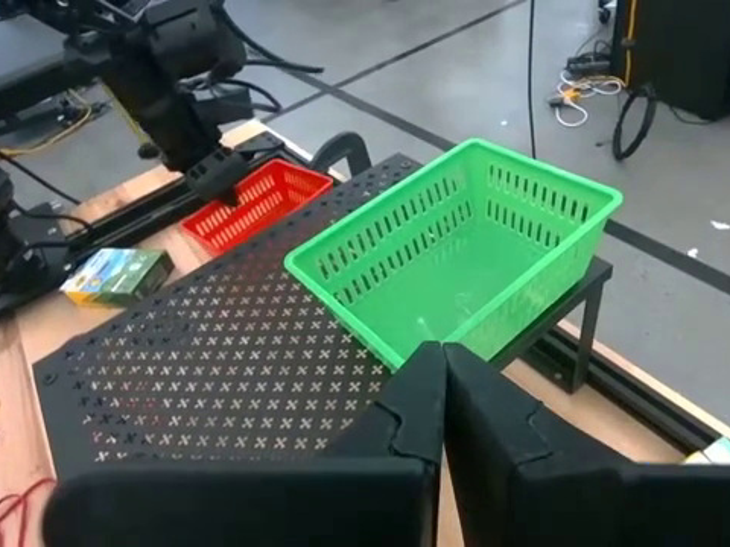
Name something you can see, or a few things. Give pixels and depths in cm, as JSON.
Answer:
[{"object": "green basket", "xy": [455, 260], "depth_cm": 32.1}]

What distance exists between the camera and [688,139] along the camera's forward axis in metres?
1.945

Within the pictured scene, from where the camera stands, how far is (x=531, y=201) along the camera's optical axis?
0.300 meters

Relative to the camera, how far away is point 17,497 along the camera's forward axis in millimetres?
435

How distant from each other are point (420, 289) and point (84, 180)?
292.0 cm

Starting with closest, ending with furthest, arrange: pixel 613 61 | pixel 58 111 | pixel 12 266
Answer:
1. pixel 12 266
2. pixel 613 61
3. pixel 58 111

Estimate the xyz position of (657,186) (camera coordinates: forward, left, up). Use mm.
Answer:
(1773, -1107, 331)

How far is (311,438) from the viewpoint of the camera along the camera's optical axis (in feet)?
0.838

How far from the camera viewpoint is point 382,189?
1.325 ft

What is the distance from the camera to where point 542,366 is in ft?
1.324

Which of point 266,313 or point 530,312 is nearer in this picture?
point 530,312

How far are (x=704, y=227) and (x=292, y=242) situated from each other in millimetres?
1710

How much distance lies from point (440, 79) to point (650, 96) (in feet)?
3.927

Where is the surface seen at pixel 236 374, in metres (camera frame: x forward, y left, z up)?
(0.298, 0.075, -0.060)

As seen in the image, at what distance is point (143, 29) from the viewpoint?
437mm

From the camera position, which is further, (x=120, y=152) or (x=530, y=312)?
(x=120, y=152)

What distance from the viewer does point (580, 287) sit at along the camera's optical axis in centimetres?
28.7

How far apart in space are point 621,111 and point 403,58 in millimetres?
1479
